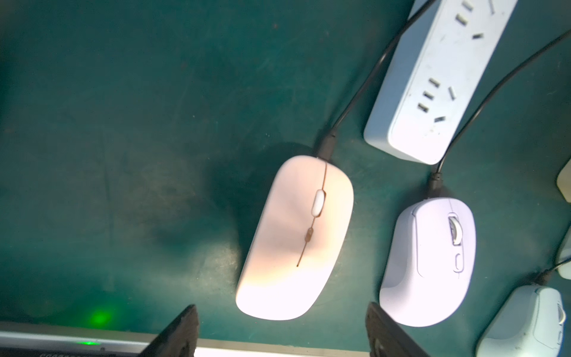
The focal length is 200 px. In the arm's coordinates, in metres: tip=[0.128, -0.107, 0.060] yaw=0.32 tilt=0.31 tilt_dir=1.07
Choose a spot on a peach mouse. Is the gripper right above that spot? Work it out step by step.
Peach mouse: pixel (296, 241)
Spot straight below the gripper: (271, 270)
Offset right in the image ≈ 0.016 m
Offset up in the image ≈ 0.017 m
Image right, in the arm's axes = (cos(yaw), sin(yaw)) = (cos(0.32), sin(0.32)) = (0.949, 0.315)
Image up, in the arm's axes = (-sin(yaw), cos(yaw)) = (-0.315, 0.949)
Move = offset right * image right + offset up * image up = 0.016 * (0.949, 0.315) + 0.017 * (-0.315, 0.949) = (0.010, 0.021) m
Goal = tip + move = (0.128, -0.107) + (0.010, 0.021) = (0.138, -0.086) m
Distance to move = sqrt(0.010^2 + 0.021^2) = 0.023 m
Lined up (within 0.02 m)? 0.023 >= 0.02, so no
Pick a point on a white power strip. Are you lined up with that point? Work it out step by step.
White power strip: pixel (432, 76)
Spot straight below the gripper: (271, 270)
Offset right in the image ≈ 0.088 m
Offset up in the image ≈ 0.103 m
Image right, in the arm's axes = (cos(yaw), sin(yaw)) = (cos(0.32), sin(0.32)) = (0.949, 0.315)
Image up, in the arm's axes = (-sin(yaw), cos(yaw)) = (-0.315, 0.949)
Move = offset right * image right + offset up * image up = 0.088 * (0.949, 0.315) + 0.103 * (-0.315, 0.949) = (0.051, 0.125) m
Goal = tip + move = (0.128, -0.107) + (0.051, 0.125) = (0.179, 0.018) m
Distance to move = sqrt(0.051^2 + 0.125^2) = 0.135 m
Lined up (within 0.02 m)? 0.135 >= 0.02, so no
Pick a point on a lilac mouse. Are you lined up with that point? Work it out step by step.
Lilac mouse: pixel (428, 262)
Spot straight below the gripper: (271, 270)
Offset right in the image ≈ 0.112 m
Offset up in the image ≈ -0.006 m, after correcting for the viewing angle (in raw pixels, the point is above the landing spot)
Image right, in the arm's axes = (cos(yaw), sin(yaw)) = (cos(0.32), sin(0.32)) = (0.949, 0.315)
Image up, in the arm's axes = (-sin(yaw), cos(yaw)) = (-0.315, 0.949)
Move = offset right * image right + offset up * image up = 0.112 * (0.949, 0.315) + (-0.006) * (-0.315, 0.949) = (0.108, 0.030) m
Goal = tip + move = (0.128, -0.107) + (0.108, 0.030) = (0.236, -0.077) m
Distance to move = sqrt(0.108^2 + 0.030^2) = 0.112 m
Lined up (within 0.02 m)? 0.112 >= 0.02, so no
